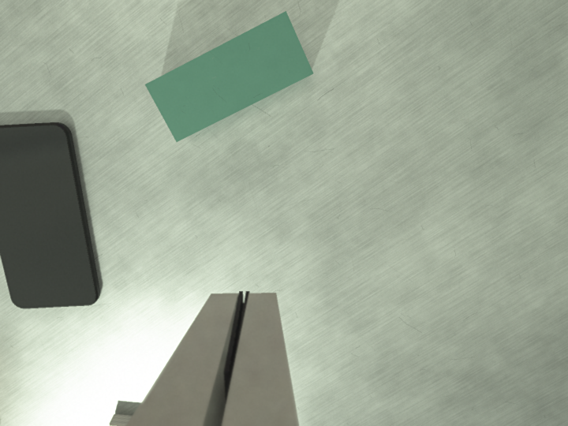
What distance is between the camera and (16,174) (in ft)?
1.190

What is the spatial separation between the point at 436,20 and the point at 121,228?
30.6 cm

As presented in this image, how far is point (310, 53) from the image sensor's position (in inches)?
13.69

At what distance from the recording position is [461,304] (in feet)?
1.345

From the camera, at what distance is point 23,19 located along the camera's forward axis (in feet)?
1.109

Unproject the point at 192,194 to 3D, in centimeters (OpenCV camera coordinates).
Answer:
(-7.7, -1.6, 37.8)

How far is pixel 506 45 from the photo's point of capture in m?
0.348

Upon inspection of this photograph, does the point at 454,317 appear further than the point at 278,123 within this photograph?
Yes

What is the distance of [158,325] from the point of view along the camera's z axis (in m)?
0.412

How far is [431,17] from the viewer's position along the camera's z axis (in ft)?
1.121

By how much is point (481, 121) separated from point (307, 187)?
0.496ft

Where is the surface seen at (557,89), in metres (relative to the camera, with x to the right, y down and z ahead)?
(0.218, -0.099, 0.358)

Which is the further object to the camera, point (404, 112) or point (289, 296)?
point (289, 296)

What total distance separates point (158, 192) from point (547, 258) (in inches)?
13.59

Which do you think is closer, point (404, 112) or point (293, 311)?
point (404, 112)

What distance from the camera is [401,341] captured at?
420mm

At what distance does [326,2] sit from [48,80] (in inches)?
8.82
